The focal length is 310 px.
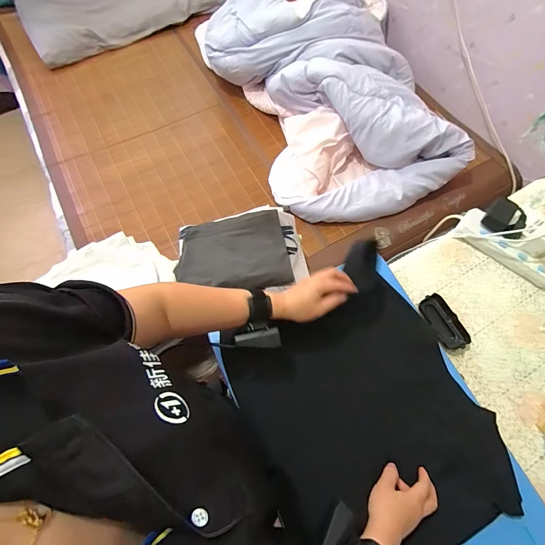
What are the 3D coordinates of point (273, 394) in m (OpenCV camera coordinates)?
(0.002, 0.224, 0.561)

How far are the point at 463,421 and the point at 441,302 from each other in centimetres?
21.5

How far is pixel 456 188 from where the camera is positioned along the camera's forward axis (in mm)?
1108

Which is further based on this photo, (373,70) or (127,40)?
(127,40)

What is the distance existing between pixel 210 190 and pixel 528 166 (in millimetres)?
1168

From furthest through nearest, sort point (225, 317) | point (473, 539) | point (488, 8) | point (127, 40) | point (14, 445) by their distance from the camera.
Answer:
1. point (127, 40)
2. point (488, 8)
3. point (473, 539)
4. point (225, 317)
5. point (14, 445)

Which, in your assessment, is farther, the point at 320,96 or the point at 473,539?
the point at 320,96

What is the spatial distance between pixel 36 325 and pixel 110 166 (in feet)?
4.025

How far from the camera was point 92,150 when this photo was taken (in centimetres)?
125.5

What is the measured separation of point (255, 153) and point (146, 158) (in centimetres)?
43.5

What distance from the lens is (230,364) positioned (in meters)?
0.567

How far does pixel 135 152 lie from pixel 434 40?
1.248 meters

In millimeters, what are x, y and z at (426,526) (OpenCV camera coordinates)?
(242, 402, 482)

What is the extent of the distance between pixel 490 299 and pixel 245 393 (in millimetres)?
538

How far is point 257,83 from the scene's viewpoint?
1.259 metres

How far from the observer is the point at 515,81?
1.016m

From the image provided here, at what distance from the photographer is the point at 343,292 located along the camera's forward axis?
50.5 centimetres

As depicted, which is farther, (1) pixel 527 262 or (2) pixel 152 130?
(2) pixel 152 130

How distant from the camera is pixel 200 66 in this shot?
56.77 inches

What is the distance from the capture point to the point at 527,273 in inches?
24.83

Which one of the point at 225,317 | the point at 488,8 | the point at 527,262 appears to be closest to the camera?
the point at 225,317

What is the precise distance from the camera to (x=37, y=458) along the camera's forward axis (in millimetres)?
149

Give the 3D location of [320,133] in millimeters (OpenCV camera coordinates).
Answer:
(166, -484, 1063)
